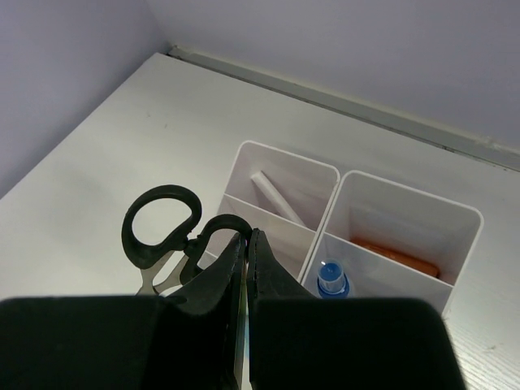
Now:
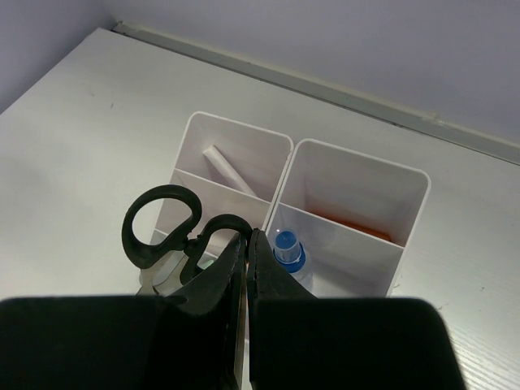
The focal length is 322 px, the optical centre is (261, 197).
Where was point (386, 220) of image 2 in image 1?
[434, 252]
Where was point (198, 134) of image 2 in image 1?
[247, 161]
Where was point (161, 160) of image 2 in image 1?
[209, 179]
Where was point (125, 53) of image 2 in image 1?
[179, 76]
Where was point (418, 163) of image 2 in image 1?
[470, 190]
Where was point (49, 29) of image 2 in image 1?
[115, 56]
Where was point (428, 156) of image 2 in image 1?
[482, 183]
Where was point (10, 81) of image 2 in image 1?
[79, 104]
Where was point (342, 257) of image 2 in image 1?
[387, 287]
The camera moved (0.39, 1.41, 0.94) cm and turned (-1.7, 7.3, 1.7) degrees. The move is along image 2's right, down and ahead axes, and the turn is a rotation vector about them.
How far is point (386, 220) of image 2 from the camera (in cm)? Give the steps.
Match in image 1: (434, 252)
Lens distortion: small
Corrected for the turn = (434, 252) rotated by (1.7, -7.3, -1.7) degrees = (385, 235)
Parallax in y = 235 − 220 = 15 px
Pixels from centre = 235 − 197 = 38 px
Depth = (focal length × move down − pixels from centre × move ahead) ÷ parallax = (322 × 1.41 − 38 × 0.94) ÷ 15 = (454.02 − 35.72) ÷ 15 = 418.3 ÷ 15 = 27.9 cm
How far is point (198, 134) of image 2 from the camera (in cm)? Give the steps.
Match in image 1: (247, 161)
Lens distortion: small
Corrected for the turn = (247, 161) rotated by (1.7, -7.3, -1.7) degrees = (204, 152)
Parallax in y = 152 − 134 = 18 px
Pixels from centre = 152 − 197 = -45 px
Depth = (focal length × move down − pixels from centre × move ahead) ÷ parallax = (322 × 1.41 − (-45) × 0.94) ÷ 18 = (454.02 − (-42.3)) ÷ 18 = 496.32 ÷ 18 = 27.6 cm
